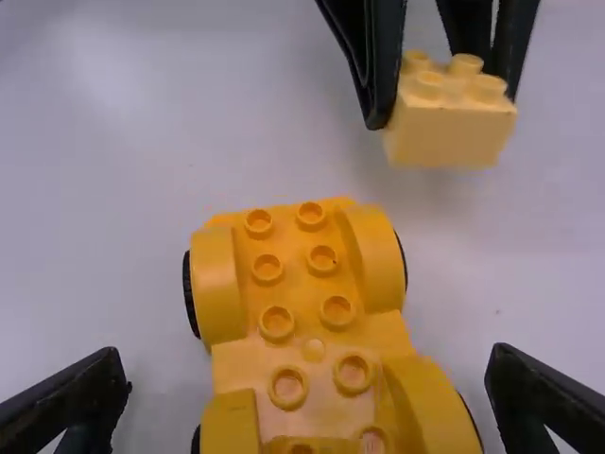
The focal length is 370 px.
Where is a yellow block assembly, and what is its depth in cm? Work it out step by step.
Location: (455, 117)
Opposite edges: (395, 106), (515, 115)
Size in the image = sqrt((515 - 395)**2 + (115 - 106)**2) = 120 px
True size ~ 3.2 cm
Distance = focal length * true size / size in the image = 370 * 3.2 / 120 = 9.9 cm
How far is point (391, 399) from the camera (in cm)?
8.2
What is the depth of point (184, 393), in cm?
10.7
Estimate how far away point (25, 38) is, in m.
0.213
